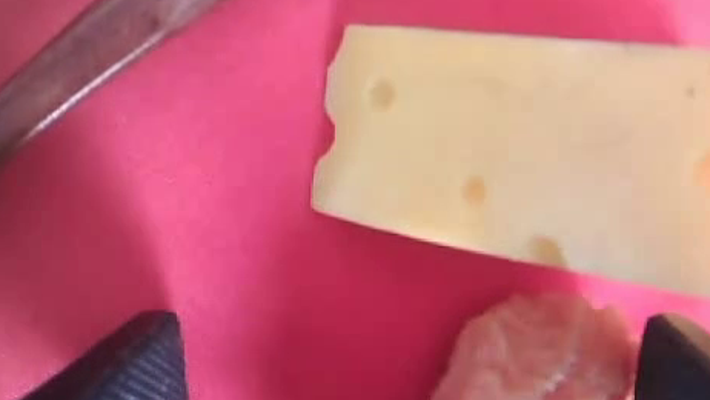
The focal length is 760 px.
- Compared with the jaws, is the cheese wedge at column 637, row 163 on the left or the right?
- right
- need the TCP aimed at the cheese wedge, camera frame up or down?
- up
